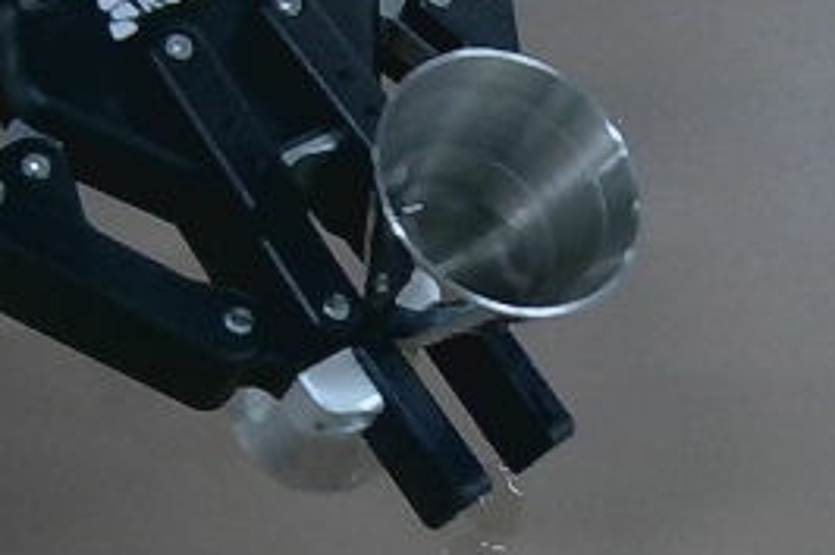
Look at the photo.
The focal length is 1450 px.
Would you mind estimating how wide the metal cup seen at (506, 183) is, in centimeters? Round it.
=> 5 centimeters
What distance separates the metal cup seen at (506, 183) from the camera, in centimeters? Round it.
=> 27 centimeters
